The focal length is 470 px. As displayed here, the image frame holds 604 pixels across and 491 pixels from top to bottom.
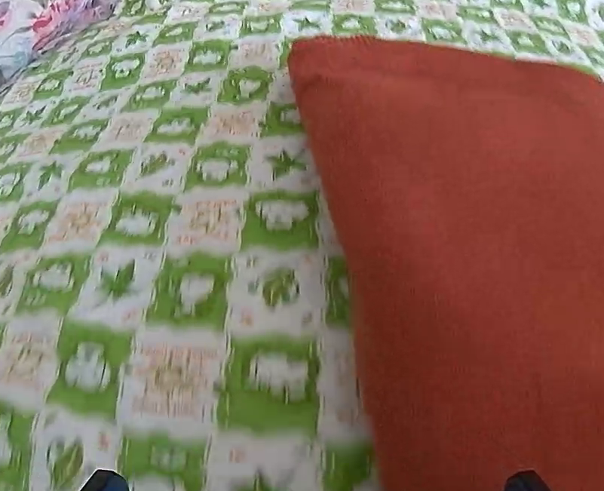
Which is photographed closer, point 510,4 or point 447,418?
point 447,418

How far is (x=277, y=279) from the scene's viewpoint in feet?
0.699

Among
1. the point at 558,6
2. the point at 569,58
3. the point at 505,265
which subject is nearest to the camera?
the point at 505,265

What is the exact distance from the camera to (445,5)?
1.344 ft

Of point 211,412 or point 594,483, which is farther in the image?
point 211,412

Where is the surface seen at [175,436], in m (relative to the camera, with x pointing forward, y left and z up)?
(0.161, 0.049, -0.071)

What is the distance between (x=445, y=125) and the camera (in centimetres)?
22.2

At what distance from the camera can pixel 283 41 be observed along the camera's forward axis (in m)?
0.367

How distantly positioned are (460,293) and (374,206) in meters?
0.050

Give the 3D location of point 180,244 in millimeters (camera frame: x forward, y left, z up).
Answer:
(232, 61, 2)

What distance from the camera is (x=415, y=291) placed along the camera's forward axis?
15.5 centimetres

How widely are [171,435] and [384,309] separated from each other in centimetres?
9.3

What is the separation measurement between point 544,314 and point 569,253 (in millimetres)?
36

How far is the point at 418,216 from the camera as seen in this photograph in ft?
0.580

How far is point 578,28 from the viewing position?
1.304ft

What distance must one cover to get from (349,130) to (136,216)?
0.405ft

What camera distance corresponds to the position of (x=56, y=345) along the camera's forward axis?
0.192 metres
